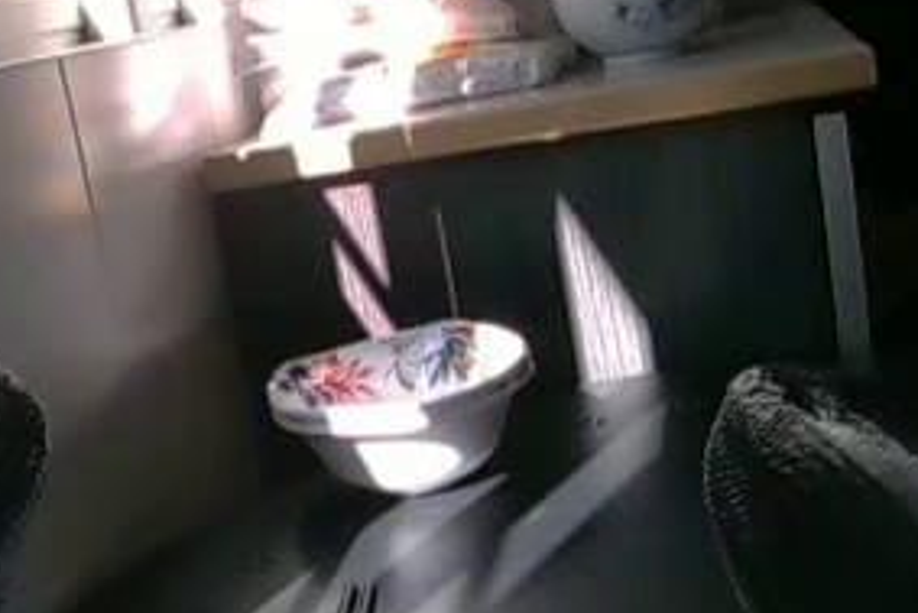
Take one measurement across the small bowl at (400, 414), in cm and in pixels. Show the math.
True size ≈ 11.4 cm
Edge pixels: (305, 439), (528, 381)
Size in pixels = √((528 - 305)² + (439 - 381)²) = 230 px
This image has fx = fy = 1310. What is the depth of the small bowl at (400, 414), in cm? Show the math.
Distance = focal length · true size / size in pixels = 1310 · 11.4 / 230 = 64.9 cm
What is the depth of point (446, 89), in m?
0.862
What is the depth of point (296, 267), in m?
0.850
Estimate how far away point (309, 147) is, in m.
0.825
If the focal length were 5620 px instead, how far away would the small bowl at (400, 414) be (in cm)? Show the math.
Distance = focal length · true size / size in pixels = 5620 · 11.4 / 230 = 278.6 cm
